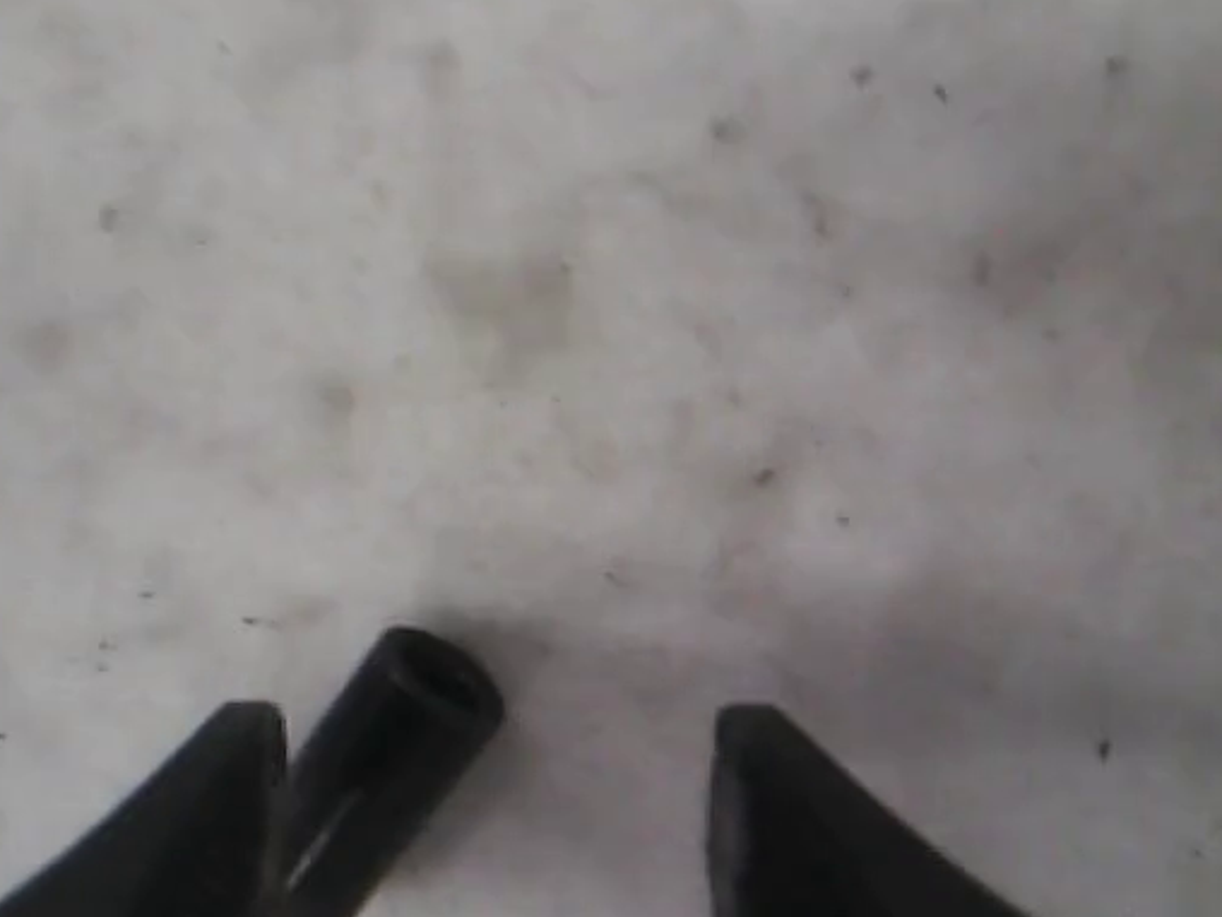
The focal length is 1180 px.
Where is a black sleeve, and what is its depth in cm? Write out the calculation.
Location: (388, 771)
Opposite edges: (308, 737), (427, 826)
Apparent span = sqrt((427 - 308)**2 + (826 - 737)**2) = 149 px
True span ~ 1.8 cm
Depth = focal length * true span / apparent span = 1180 * 1.8 / 149 = 14.3 cm
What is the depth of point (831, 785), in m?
0.099
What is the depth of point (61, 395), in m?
0.157
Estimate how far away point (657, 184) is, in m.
0.135
